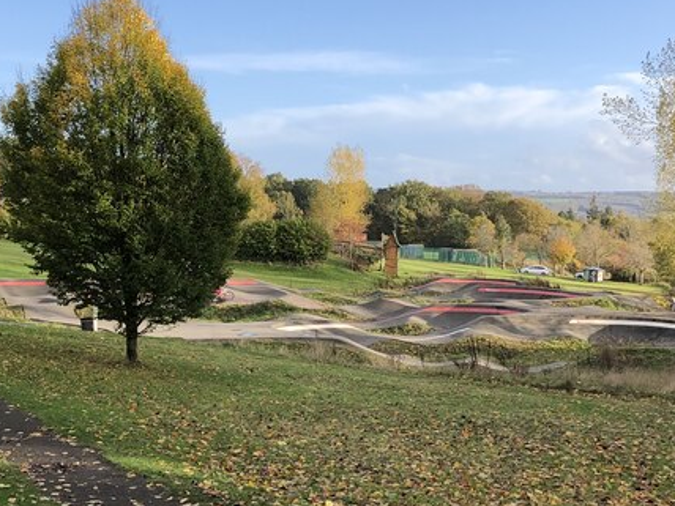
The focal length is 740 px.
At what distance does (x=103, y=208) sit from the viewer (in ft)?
56.9

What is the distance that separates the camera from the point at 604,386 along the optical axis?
2322cm

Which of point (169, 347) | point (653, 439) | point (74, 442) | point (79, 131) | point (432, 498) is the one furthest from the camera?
point (169, 347)

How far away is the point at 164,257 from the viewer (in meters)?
18.4

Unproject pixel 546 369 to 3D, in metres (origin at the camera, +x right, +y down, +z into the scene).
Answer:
(8.03, 4.48, 27.87)

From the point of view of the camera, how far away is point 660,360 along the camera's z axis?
28130 millimetres

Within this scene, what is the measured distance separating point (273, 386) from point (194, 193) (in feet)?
17.5

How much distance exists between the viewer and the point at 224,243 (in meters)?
19.2

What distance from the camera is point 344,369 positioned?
25.2 metres

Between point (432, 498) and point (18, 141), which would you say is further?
point (18, 141)

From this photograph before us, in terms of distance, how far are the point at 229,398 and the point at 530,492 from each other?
8.63 metres

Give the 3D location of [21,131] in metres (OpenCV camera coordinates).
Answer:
(-7.92, -3.03, 19.13)

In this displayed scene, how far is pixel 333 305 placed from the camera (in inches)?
2106

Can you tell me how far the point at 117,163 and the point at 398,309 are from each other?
34571mm

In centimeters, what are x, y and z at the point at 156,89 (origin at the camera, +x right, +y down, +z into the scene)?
(-439, -399, 1848)

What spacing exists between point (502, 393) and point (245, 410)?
8449mm

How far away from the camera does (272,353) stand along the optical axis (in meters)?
29.1

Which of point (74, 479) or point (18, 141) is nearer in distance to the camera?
point (74, 479)

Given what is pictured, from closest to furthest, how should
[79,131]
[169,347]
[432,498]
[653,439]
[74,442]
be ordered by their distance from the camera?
[432,498] → [74,442] → [653,439] → [79,131] → [169,347]

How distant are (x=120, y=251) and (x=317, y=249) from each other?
54897mm

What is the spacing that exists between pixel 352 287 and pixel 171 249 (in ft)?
161

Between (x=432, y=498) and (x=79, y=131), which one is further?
(x=79, y=131)

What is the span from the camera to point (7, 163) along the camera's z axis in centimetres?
1942
